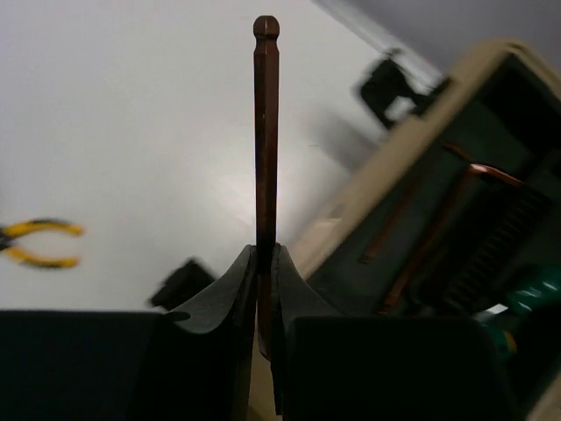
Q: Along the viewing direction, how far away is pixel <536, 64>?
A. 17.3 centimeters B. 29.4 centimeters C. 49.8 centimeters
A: B.
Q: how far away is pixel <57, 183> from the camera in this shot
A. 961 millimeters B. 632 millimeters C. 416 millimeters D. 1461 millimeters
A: C.
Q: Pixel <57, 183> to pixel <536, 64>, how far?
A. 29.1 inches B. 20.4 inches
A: B.
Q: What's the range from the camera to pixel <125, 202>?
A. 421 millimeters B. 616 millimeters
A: A.
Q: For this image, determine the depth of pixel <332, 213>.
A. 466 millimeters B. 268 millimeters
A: B.
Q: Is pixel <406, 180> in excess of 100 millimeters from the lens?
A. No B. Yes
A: B.
